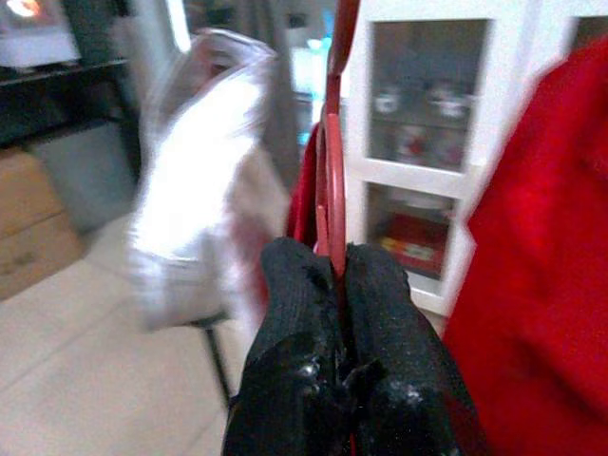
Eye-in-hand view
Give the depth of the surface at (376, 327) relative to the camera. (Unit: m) Looks like 0.066 meters.
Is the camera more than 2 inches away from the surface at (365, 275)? yes
